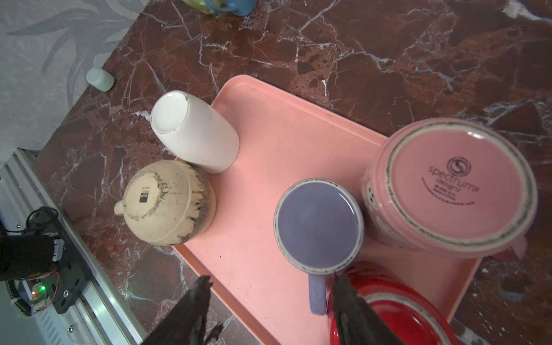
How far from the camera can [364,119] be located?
0.868 ft

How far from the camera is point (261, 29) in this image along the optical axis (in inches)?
13.99

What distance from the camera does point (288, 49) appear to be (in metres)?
0.328

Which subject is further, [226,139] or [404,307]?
[226,139]

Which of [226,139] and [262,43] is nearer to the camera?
[226,139]

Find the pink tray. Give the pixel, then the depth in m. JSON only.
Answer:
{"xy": [269, 143], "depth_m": 0.291}

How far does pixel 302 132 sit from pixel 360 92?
98mm

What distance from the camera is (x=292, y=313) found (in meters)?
0.228

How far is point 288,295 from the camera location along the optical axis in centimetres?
23.4

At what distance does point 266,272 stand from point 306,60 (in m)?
0.302

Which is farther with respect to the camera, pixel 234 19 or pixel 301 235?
pixel 234 19

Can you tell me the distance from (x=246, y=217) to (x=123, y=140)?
0.303m

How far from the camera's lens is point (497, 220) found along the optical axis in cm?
11.0

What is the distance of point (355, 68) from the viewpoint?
28.7 cm

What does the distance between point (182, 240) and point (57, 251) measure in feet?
0.910

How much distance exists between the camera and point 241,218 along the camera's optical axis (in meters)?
0.273

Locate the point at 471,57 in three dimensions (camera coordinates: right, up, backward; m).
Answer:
(0.258, 0.138, -0.247)

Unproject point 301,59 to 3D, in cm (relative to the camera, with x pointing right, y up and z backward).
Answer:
(5.2, 17.4, -31.6)
